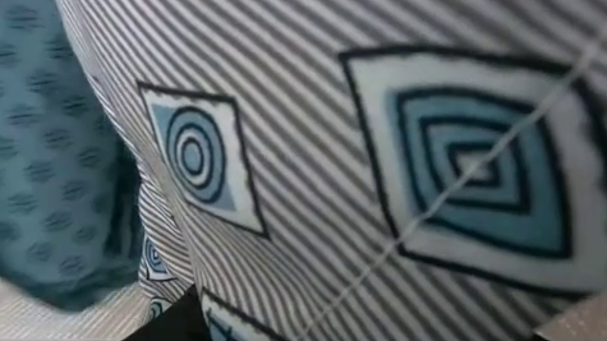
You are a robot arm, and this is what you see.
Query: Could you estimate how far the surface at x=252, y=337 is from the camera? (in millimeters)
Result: 63 mm from the camera.
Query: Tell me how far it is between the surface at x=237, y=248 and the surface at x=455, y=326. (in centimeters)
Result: Estimated: 3 cm.
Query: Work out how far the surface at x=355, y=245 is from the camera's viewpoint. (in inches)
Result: The surface at x=355, y=245 sits about 2 in away.
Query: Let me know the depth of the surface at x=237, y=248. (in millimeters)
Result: Depth: 63 mm.
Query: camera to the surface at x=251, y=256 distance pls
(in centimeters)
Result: I'd estimate 6 cm.
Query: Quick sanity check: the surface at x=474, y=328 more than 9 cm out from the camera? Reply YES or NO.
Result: NO
